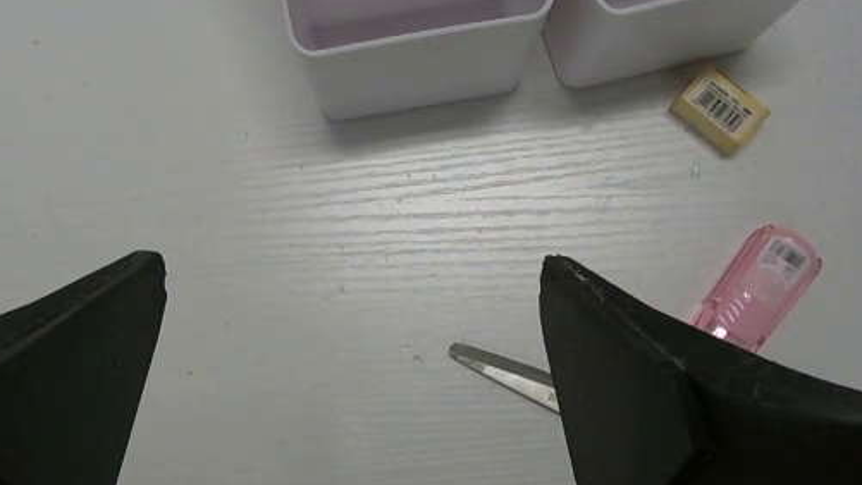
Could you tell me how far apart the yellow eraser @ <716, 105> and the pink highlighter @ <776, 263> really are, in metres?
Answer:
Just about 0.069 metres.
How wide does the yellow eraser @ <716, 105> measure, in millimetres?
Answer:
Approximately 33 millimetres.
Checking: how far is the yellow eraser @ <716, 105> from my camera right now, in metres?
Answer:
Looks like 0.282 metres.
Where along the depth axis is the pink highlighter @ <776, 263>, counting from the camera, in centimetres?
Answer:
26.4 centimetres from the camera.
